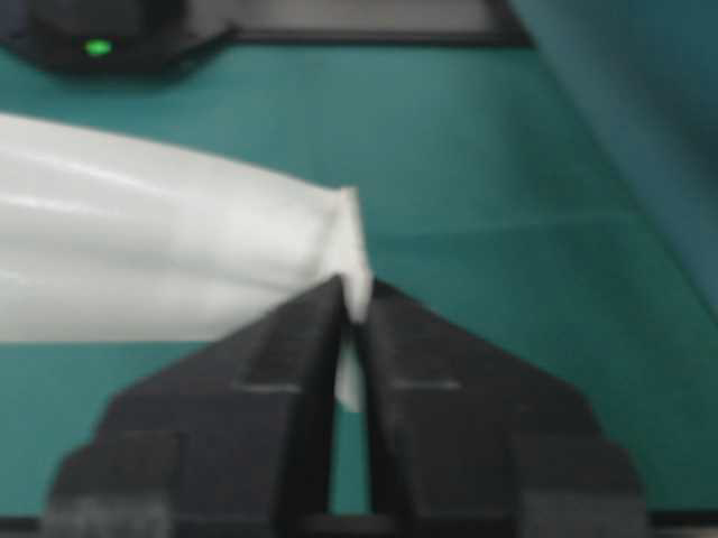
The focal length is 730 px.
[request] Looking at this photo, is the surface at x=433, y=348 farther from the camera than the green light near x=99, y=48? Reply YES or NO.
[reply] NO
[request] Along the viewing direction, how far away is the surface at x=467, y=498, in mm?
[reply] 67 millimetres.
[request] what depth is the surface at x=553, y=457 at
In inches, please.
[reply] About 2.8 inches.
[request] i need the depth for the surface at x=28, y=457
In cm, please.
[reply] Roughly 31.8 centimetres from the viewpoint.
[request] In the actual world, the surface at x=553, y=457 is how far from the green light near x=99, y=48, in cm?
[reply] Approximately 51.7 centimetres.
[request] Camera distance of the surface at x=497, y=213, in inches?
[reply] It's 18.6 inches away.
